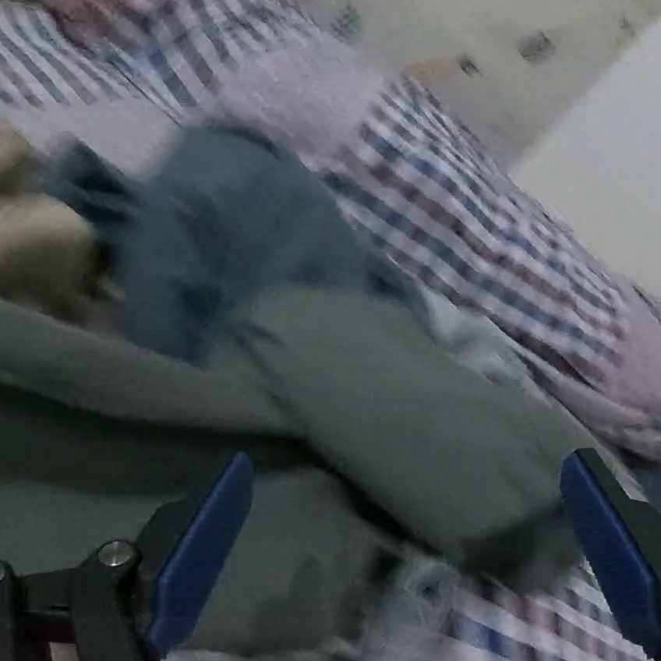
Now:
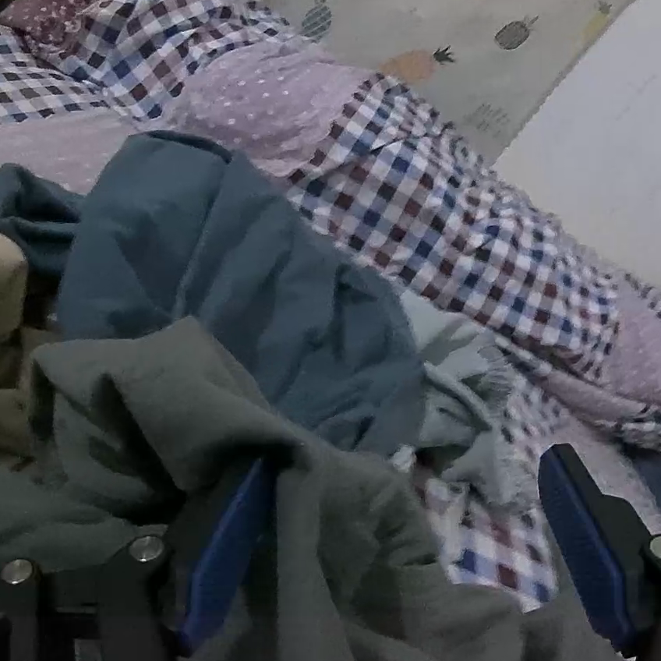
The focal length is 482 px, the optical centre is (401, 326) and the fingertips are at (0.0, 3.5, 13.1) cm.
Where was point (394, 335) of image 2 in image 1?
[421, 330]
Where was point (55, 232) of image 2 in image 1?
[116, 205]
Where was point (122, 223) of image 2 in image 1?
[186, 204]
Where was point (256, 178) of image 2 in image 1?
[300, 167]
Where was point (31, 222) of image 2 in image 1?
[91, 195]
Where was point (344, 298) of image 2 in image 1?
[377, 292]
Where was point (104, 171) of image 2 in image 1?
[150, 155]
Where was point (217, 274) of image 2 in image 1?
[269, 261]
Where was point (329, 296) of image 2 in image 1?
[363, 289]
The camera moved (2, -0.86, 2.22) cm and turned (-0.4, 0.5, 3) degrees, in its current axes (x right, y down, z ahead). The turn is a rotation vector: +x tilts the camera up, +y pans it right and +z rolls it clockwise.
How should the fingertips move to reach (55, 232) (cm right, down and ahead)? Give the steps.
In image 1: (116, 205)
Lens distortion: too large to triangulate
Estimated depth ~ 19.9 cm
Right of the camera ~ -17.9 cm
Down from the camera ~ -4.9 cm
From the fingertips = (right, down, depth) - fingertips = (-17.9, -4.9, 19.9) - (0.0, 3.5, 13.1) = (-17.9, -8.4, 6.8) cm
Between the fingers? no
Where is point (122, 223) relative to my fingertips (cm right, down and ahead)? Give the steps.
In image 1: (186, 204)
Lens distortion: too large to triangulate
Estimated depth ~ 21.9 cm
Right of the camera ~ -14.7 cm
Down from the camera ~ -5.5 cm
From the fingertips = (right, down, depth) - fingertips = (-14.7, -5.5, 21.9) - (0.0, 3.5, 13.1) = (-14.7, -9.0, 8.8) cm
Between the fingers? no
